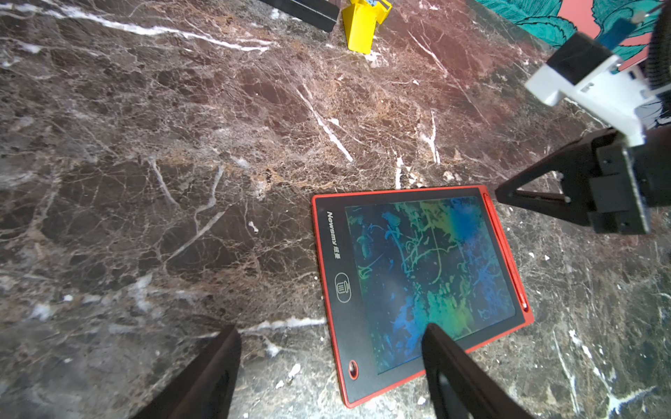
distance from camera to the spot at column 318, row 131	22.0 centimetres
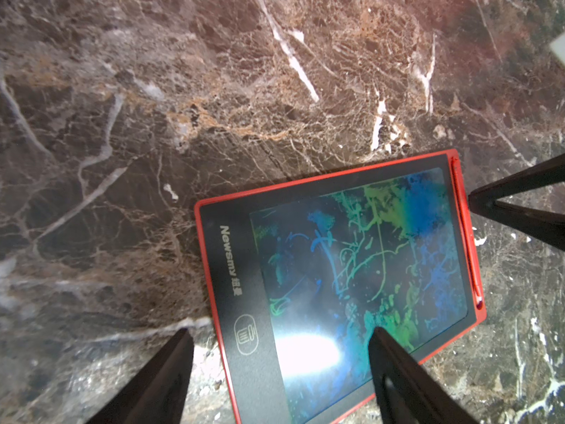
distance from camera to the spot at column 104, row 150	11.0 centimetres
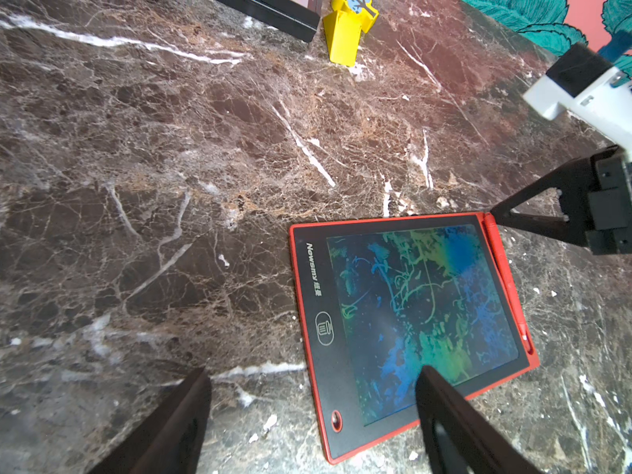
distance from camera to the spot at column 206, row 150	19.2 centimetres
